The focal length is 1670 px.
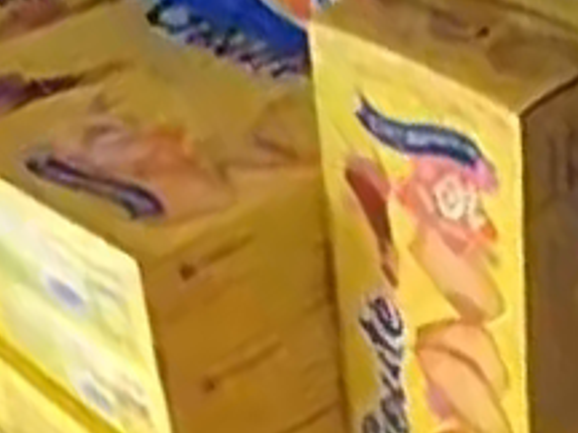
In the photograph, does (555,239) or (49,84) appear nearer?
(555,239)

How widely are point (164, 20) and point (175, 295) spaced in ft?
0.726

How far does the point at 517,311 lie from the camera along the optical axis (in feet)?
1.886

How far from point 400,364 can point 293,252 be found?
0.061 metres

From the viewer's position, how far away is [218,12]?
2.671 ft

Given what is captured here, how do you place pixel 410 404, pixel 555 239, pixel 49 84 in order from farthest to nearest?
pixel 49 84, pixel 410 404, pixel 555 239

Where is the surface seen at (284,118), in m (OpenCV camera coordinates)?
(-0.001, -0.042, 0.720)

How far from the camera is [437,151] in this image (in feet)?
1.885

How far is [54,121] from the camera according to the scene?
0.755 m

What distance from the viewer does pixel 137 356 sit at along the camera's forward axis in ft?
2.172

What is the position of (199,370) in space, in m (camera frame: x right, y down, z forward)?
(-0.034, 0.060, 0.655)

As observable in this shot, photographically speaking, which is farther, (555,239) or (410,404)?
(410,404)

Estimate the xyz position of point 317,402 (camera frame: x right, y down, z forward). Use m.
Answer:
(0.011, 0.075, 0.678)

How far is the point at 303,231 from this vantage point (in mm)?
657

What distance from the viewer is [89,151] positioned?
0.713 metres

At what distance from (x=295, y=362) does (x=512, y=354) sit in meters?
0.112

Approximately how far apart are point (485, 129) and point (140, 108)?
0.777ft

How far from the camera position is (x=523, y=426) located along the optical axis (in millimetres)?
596

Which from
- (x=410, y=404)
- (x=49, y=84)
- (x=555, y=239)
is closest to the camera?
(x=555, y=239)

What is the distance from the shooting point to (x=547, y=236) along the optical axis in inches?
22.20

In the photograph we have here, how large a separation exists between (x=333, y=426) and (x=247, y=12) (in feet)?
0.717

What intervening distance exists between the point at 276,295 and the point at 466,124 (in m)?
0.139
